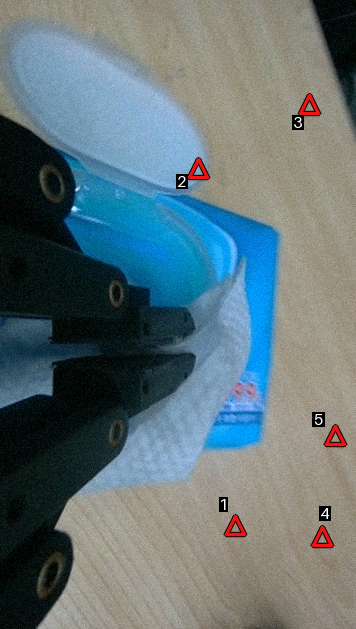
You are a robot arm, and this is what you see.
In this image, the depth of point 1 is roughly 8.7 inches.
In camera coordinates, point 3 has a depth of 11.7 inches.
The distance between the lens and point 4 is 10.4 inches.
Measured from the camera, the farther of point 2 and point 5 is point 5.
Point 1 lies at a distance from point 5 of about 4.9 inches.
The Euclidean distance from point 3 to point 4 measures 15.0 inches.
